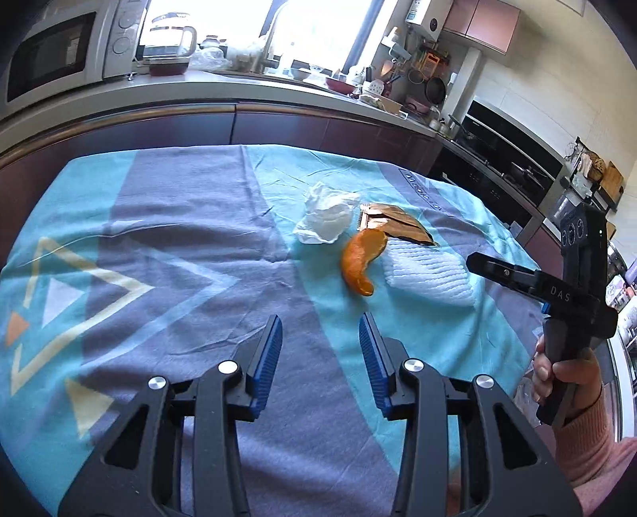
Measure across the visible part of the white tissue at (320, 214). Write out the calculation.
True span: about 4.5 cm
Edge pixels: (305, 209), (349, 225)
Span in pixels = sqrt((349 - 305)^2 + (225 - 209)^2) = 47 px
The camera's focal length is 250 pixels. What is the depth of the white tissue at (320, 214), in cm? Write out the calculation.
Distance from the camera = focal length * true span / span in pixels = 250 * 4.5 / 47 = 23.9 cm
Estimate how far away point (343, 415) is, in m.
0.126
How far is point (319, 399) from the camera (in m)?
0.131
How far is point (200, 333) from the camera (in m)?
0.135
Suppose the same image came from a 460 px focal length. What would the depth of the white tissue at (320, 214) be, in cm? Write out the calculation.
Distance from the camera = focal length * true span / span in pixels = 460 * 4.5 / 47 = 44.0 cm
